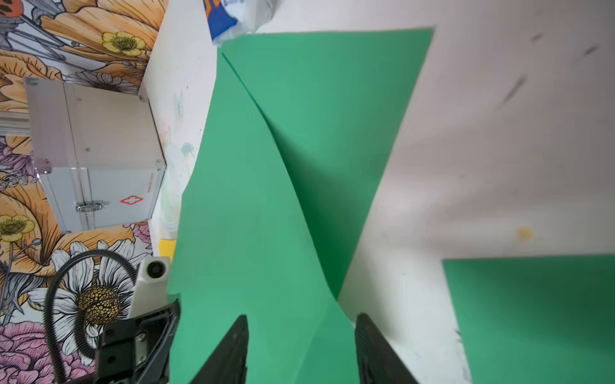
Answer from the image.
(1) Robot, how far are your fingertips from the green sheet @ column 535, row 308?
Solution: About 93 millimeters.
